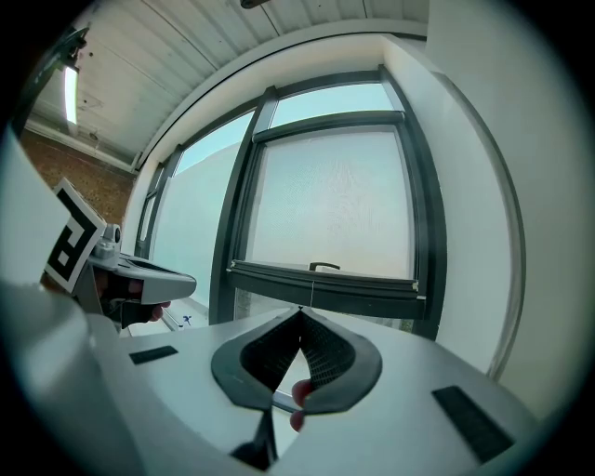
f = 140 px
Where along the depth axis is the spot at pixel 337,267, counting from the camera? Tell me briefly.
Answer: Estimated at 510 millimeters.
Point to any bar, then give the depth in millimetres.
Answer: 322,284, 492 millimeters
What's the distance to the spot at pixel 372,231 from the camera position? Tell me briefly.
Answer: It's 532 millimeters away.
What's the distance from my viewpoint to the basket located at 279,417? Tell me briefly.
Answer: The camera can't see the basket from here.
